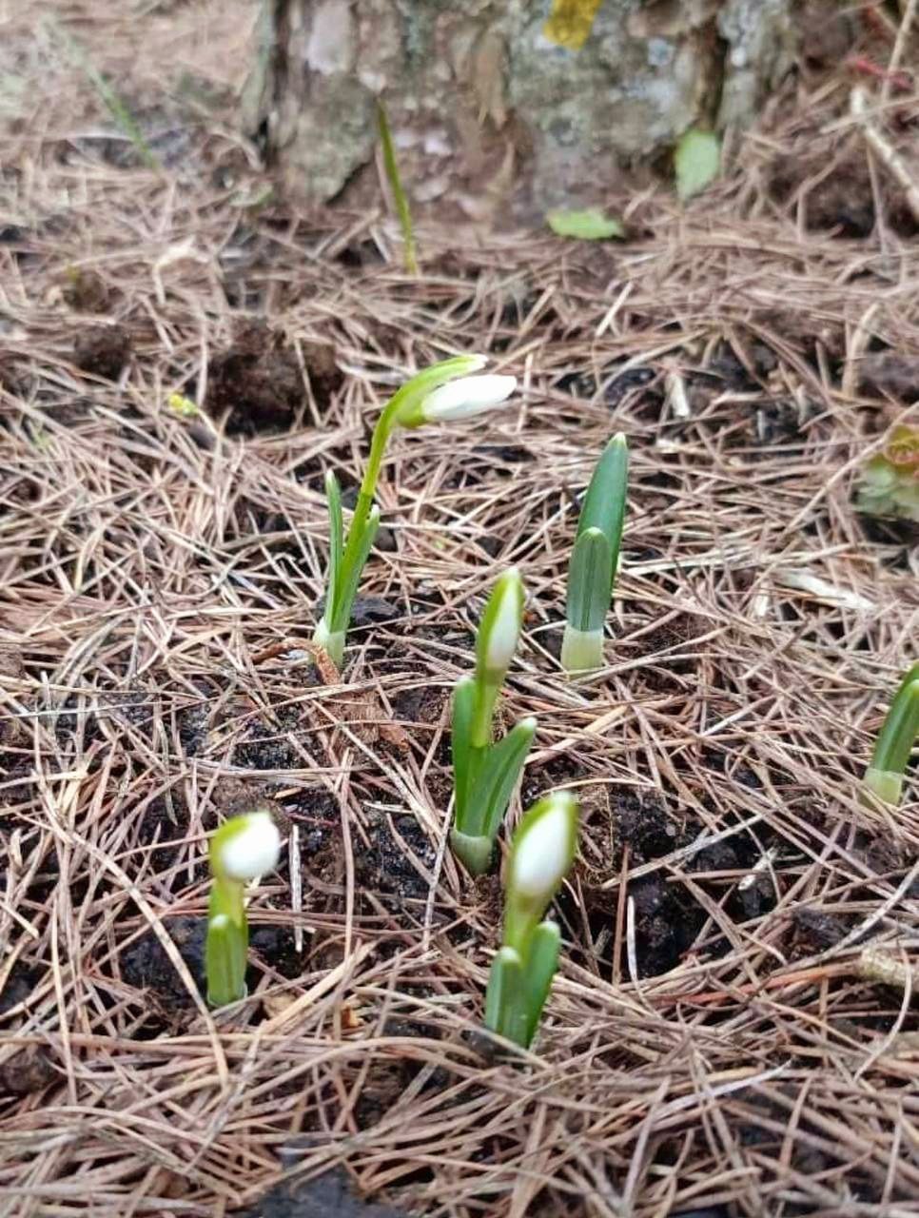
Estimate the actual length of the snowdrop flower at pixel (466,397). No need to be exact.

2 centimeters

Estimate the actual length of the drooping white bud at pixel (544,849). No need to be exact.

2 centimeters

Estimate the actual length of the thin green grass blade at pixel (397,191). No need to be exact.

6 centimeters

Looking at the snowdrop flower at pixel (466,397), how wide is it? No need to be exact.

1 centimeter

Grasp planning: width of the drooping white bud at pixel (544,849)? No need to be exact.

1 centimeter

